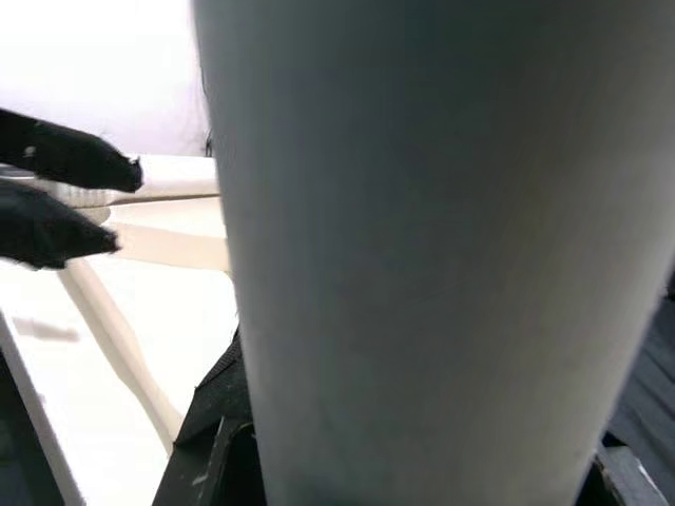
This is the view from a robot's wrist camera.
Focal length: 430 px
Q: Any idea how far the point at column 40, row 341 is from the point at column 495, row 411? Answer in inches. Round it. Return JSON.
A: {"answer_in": 9}
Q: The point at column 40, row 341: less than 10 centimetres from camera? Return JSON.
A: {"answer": false}
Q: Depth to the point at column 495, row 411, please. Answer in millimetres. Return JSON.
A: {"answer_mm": 50}
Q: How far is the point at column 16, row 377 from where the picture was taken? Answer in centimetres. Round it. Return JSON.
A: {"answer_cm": 19}
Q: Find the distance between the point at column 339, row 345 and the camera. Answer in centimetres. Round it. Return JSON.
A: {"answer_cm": 5}
